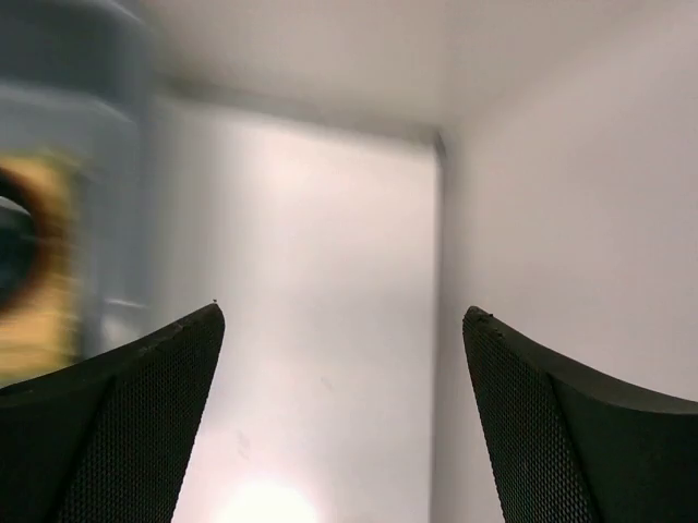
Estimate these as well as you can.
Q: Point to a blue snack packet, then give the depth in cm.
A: I can't answer that: there isn't a blue snack packet in the photo.
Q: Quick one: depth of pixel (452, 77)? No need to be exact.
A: 47 centimeters.
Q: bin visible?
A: Yes.
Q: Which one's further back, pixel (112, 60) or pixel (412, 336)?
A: My answer is pixel (412, 336).
